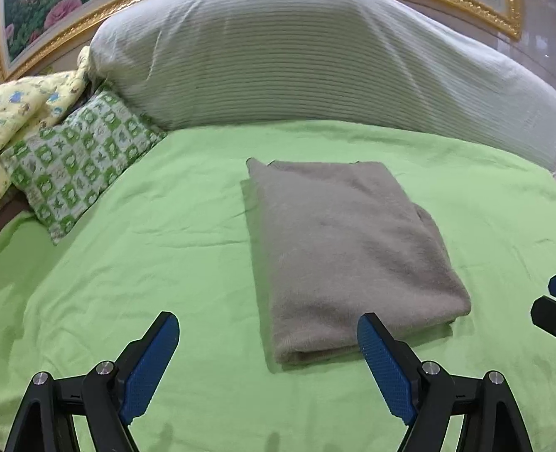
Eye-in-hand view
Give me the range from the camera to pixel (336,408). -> 7.8 inches
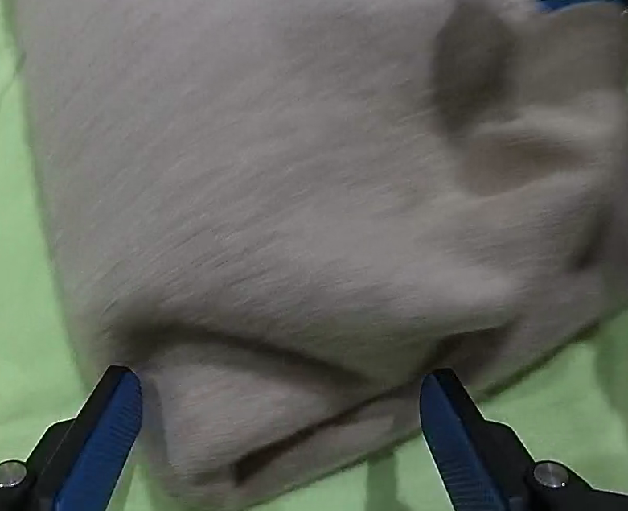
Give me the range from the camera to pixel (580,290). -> 5.7 inches
